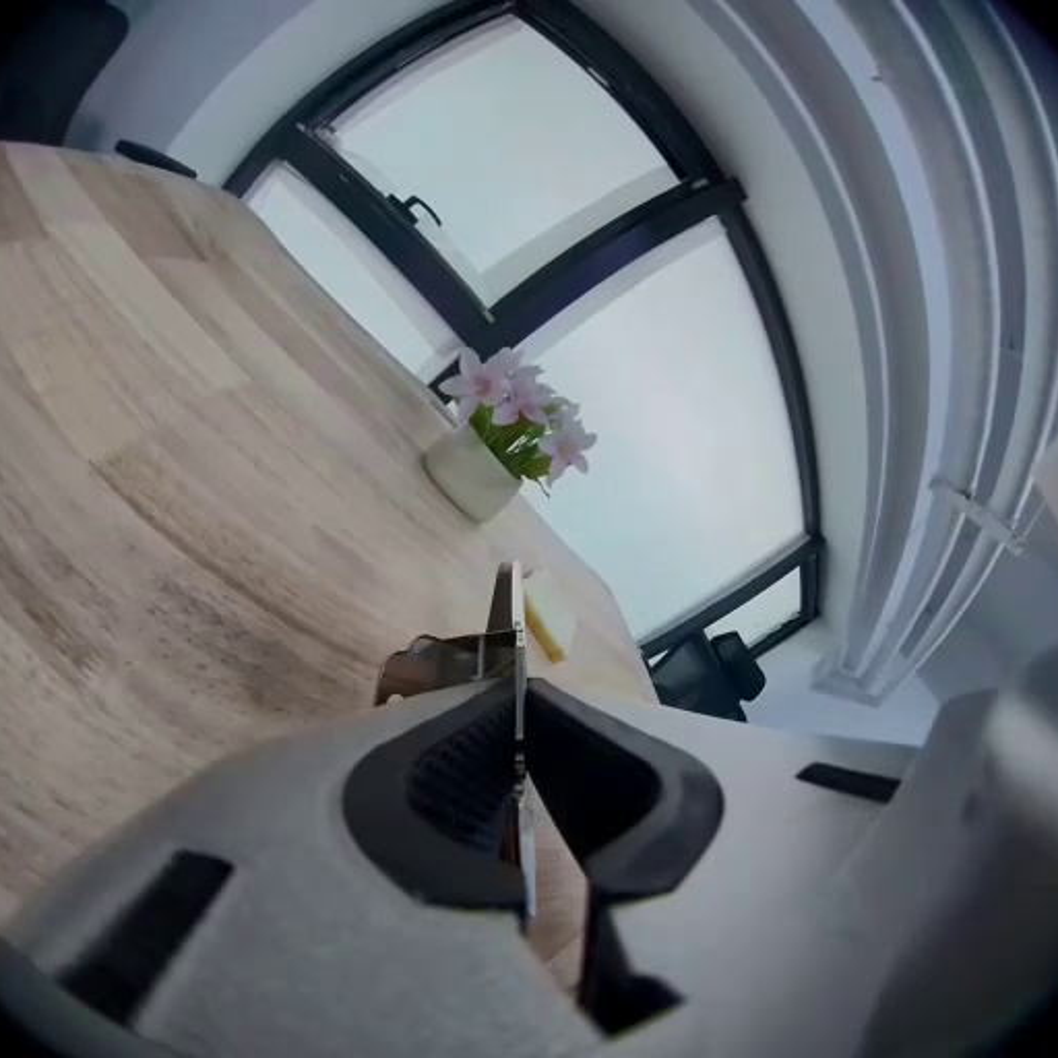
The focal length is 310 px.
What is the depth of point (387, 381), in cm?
42.9
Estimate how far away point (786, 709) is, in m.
1.726
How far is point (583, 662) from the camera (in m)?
0.420
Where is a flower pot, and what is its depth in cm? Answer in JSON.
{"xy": [472, 474], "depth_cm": 35.8}
